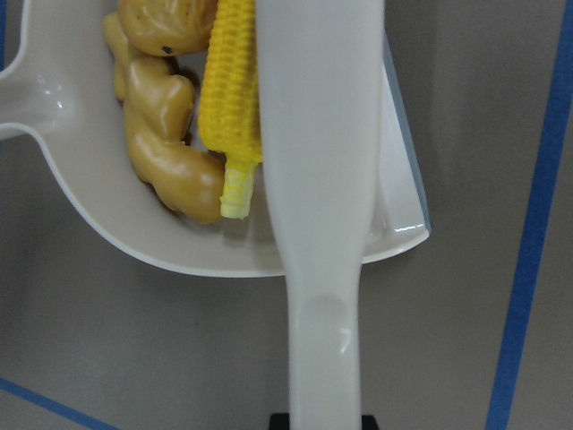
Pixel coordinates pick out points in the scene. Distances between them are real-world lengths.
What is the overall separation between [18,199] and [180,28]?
0.229m

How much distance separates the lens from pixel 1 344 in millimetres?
359

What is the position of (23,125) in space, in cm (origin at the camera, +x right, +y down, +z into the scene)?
(-13.4, -4.4, 20.9)

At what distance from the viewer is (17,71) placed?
20.6cm

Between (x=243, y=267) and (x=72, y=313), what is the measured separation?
20.2 centimetres

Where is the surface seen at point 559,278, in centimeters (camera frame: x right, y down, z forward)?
(13.5, 3.2, 20.5)

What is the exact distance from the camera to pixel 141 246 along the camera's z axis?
0.202m

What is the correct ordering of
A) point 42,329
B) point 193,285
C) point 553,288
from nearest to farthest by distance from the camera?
point 553,288
point 193,285
point 42,329

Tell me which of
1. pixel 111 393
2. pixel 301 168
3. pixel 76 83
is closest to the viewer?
pixel 301 168

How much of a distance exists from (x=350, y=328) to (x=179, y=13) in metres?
0.171

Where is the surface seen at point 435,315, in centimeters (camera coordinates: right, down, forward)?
(8.1, 5.6, 22.7)

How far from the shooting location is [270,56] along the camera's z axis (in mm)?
120

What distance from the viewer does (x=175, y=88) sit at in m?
0.222

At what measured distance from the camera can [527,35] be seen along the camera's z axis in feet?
0.667

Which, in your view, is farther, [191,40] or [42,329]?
[42,329]

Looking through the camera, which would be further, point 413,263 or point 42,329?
point 42,329

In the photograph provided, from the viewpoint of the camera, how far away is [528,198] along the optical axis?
208 millimetres

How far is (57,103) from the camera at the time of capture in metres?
0.222

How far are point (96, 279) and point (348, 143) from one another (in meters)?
0.264

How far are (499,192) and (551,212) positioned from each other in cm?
2.6

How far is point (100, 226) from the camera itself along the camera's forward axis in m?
0.199

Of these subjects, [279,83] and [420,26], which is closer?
[279,83]
